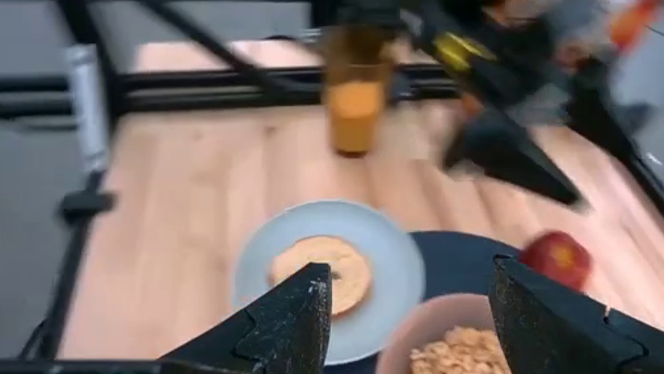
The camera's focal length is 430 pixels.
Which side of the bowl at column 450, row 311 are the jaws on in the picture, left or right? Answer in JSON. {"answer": "left"}
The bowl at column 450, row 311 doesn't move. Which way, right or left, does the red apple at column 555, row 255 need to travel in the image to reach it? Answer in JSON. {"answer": "left"}
